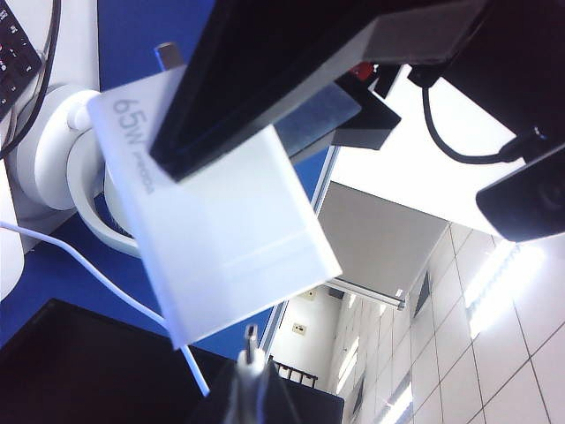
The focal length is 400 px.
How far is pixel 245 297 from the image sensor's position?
98mm

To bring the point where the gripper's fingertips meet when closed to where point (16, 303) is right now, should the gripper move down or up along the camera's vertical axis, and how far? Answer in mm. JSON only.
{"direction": "down", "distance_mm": 106}

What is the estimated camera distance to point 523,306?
133.45 inches

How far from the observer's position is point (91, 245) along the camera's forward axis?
2.477 ft

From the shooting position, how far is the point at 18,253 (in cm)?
58.8

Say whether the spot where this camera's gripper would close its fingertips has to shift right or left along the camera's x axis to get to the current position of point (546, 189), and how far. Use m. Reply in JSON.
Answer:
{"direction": "right", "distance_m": 0.086}

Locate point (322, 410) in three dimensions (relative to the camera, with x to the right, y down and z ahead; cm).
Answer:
(3.9, 22.4, 45.4)

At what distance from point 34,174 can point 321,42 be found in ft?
2.05

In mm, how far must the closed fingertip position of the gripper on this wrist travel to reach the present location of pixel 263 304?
15

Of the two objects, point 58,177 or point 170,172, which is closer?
point 170,172

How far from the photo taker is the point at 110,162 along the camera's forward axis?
10.4 cm

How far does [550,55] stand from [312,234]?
11.1 cm

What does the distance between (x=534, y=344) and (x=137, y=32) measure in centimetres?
350.3

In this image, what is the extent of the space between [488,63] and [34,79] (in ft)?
1.89

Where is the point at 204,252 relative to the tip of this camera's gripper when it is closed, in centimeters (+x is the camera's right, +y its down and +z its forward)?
(-1.2, -2.7, 0.4)

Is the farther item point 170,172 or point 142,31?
point 142,31

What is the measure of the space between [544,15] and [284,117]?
0.10m

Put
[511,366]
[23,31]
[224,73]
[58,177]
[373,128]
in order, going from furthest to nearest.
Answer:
[511,366] > [58,177] > [23,31] > [373,128] > [224,73]

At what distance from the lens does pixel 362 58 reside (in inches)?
4.15

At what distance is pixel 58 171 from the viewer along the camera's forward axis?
638 mm

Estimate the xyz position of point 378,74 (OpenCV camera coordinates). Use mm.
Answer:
(39, -58, 171)

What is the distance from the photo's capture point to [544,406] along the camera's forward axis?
277.1 cm

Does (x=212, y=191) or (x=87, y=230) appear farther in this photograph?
(x=87, y=230)

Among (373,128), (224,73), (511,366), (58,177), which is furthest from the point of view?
(511,366)

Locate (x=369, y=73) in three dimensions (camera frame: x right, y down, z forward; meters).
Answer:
(0.034, -0.058, 0.169)

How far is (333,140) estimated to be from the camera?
17.1cm
